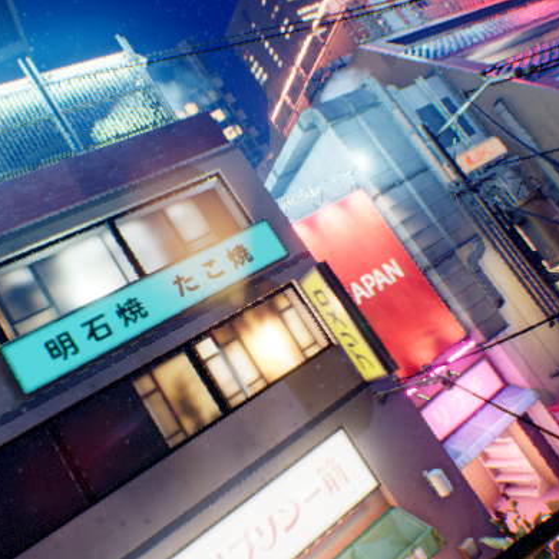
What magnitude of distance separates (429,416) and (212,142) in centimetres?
885

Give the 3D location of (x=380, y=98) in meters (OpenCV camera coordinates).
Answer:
(3.09, -5.63, 15.07)

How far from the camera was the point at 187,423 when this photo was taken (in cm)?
862

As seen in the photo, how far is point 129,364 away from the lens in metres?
8.09

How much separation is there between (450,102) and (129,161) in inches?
474

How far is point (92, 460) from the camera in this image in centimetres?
787

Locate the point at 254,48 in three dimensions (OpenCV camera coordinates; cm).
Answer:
(-412, -3469, 7140)

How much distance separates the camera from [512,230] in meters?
11.1

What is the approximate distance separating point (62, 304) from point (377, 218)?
28.6 feet

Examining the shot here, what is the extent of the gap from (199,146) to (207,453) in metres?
6.56

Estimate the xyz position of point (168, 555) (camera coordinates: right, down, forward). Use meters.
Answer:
(-1.84, 4.55, 7.15)

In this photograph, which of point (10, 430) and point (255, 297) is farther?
point (255, 297)

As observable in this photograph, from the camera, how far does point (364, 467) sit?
895 cm

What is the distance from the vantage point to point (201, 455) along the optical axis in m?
7.92

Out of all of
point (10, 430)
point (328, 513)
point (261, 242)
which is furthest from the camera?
point (261, 242)

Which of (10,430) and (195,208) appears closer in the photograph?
(10,430)

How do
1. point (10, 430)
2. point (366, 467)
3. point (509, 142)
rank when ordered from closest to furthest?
1. point (10, 430)
2. point (366, 467)
3. point (509, 142)

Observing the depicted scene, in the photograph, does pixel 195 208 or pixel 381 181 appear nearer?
pixel 195 208

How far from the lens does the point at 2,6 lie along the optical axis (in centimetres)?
1829

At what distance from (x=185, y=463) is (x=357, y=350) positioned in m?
3.98

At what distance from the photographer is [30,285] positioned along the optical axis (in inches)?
340

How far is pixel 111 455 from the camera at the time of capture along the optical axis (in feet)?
26.3

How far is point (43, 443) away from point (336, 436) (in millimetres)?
5472
